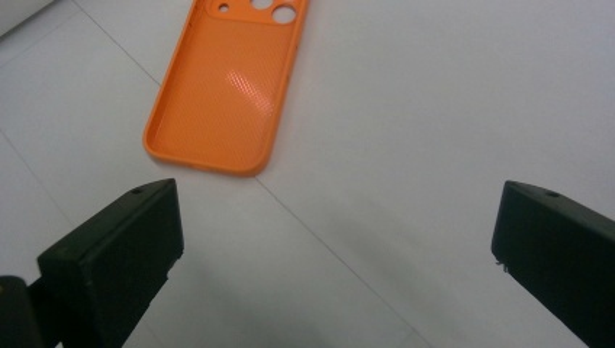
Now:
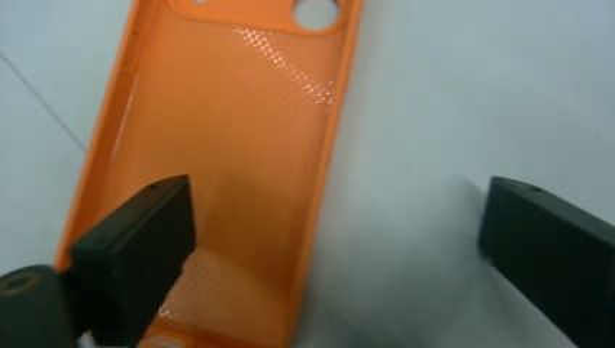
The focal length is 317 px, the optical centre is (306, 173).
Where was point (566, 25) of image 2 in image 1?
[410, 18]
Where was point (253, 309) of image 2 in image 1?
[247, 152]
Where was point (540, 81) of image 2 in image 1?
[397, 43]
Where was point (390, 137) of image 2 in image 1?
[320, 71]
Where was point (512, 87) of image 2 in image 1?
[383, 46]
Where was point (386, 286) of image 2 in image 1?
[317, 139]
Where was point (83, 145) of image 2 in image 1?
[156, 81]
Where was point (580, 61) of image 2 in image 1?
[417, 34]
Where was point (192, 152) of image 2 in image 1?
[216, 81]
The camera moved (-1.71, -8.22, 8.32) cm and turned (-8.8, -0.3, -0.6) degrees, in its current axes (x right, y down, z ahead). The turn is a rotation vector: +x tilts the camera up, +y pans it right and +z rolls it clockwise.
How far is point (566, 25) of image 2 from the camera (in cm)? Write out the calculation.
Same point in image 1: (410, 18)
Lens distortion: small
Corrected for the turn = (410, 18) rotated by (8.8, 0.3, 0.6) degrees = (424, -47)
Parallax in x = 424 - 566 = -142 px
Pixels from centre = 424 - 306 = 118 px
Depth = (focal length × move right - pixels from centre × move ahead) / parallax = (317 × (-1.71) - 118 × 8.32) / (-142) = (-542.07 - 981.76) / (-142) = -1523.83 / (-142) = 10.7 cm
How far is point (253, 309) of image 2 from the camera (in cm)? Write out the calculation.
Same point in image 1: (247, 152)
Lens distortion: small
Corrected for the turn = (247, 152) rotated by (8.8, 0.3, 0.6) degrees = (248, 102)
Parallax in y = 102 - 309 = -207 px
Pixels from centre = 102 - 173 = -71 px
Depth = (focal length × move down - pixels from centre × move ahead) / parallax = (317 × (-8.22) - (-71) × 8.32) / (-207) = (-2605.74 - (-590.72)) / (-207) = -2015.02 / (-207) = 9.7 cm
